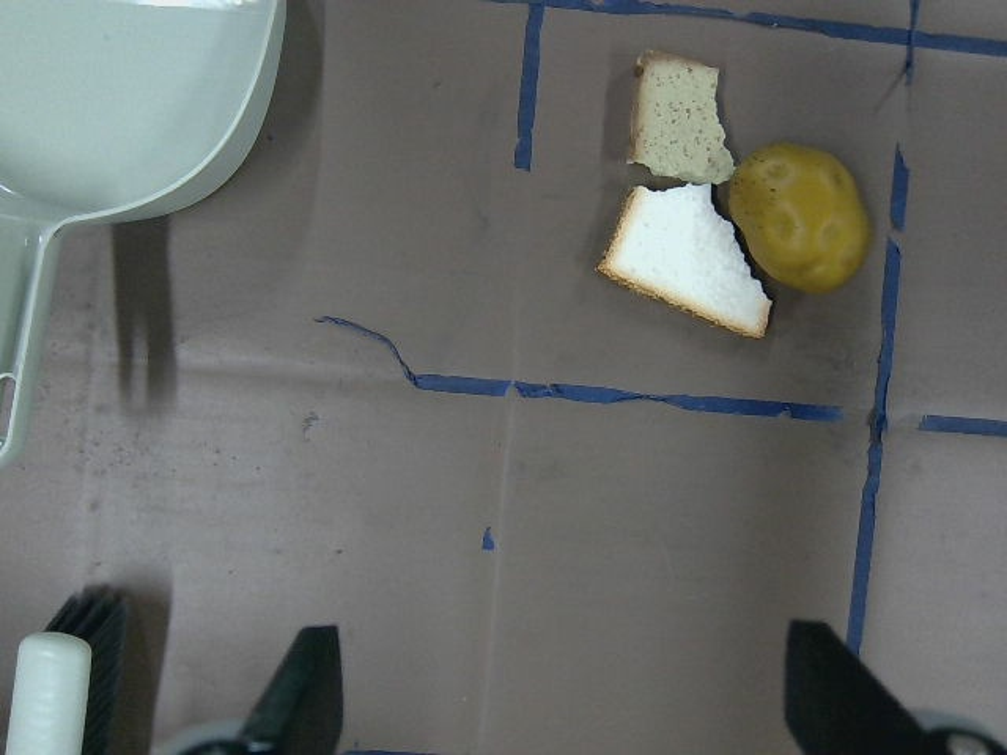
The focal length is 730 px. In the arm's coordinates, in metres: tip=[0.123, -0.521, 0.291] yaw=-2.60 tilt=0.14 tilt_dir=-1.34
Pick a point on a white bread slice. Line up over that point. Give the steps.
White bread slice: pixel (672, 252)
Going straight down, the gripper lands at: (507, 482)
Error right in the picture ≈ 0.100 m
Error up in the picture ≈ 0.138 m
Picture right, in the arm's axes = (cos(yaw), sin(yaw)) = (cos(-2.60), sin(-2.60)) = (-0.857, -0.516)
Picture up, in the arm's axes = (-sin(yaw), cos(yaw)) = (0.516, -0.857)
Move = error right · picture right + error up · picture up = 0.100 · (-0.857, -0.516) + 0.138 · (0.516, -0.857) = (-0.014, -0.170) m
Goal = tip + move = (0.123, -0.521) + (-0.014, -0.170) = (0.109, -0.691) m
Length of the move = √((-0.014)² + (-0.170)²) = 0.171 m
Lined up to begin with (within 0.02 m)? 0.171 ≥ 0.02, so no
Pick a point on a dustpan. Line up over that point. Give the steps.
Dustpan: pixel (134, 101)
Going straight down, the gripper lands at: (507, 482)
Error right in the picture ≈ -0.219 m
Error up in the picture ≈ 0.233 m
Picture right, in the arm's axes = (cos(yaw), sin(yaw)) = (cos(-2.60), sin(-2.60)) = (-0.857, -0.516)
Picture up, in the arm's axes = (-sin(yaw), cos(yaw)) = (0.516, -0.857)
Move = error right · picture right + error up · picture up = -0.219 · (-0.857, -0.516) + 0.233 · (0.516, -0.857) = (0.308, -0.087) m
Goal = tip + move = (0.123, -0.521) + (0.308, -0.087) = (0.431, -0.608) m
Length of the move = √(0.308² + (-0.087)²) = 0.320 m
Lined up to begin with (within 0.02 m)? 0.320 ≥ 0.02, so no
